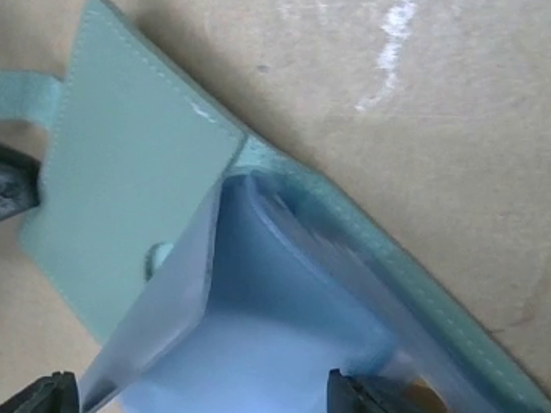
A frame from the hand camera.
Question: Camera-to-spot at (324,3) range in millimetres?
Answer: ~157 mm

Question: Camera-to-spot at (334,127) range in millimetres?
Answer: ~163 mm

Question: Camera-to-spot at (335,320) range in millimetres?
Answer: ~152 mm

